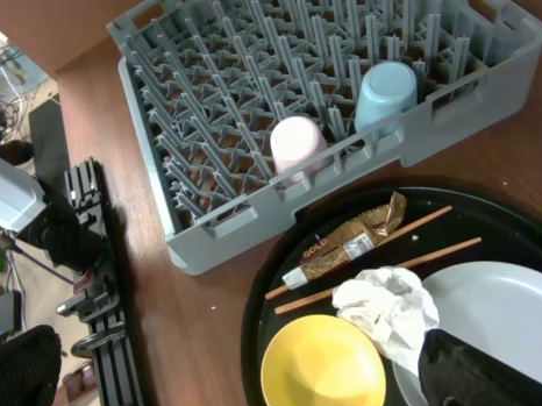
Of the two objects the gold-brown wrapper and the white tissue, the farther one from the fingertips is the gold-brown wrapper.
The correct sideways move for the gripper to line up with the plate at (511, 310) is to the right.
The plate at (511, 310) is the target; the vertical direction the gold-brown wrapper needs to travel in the image is down.
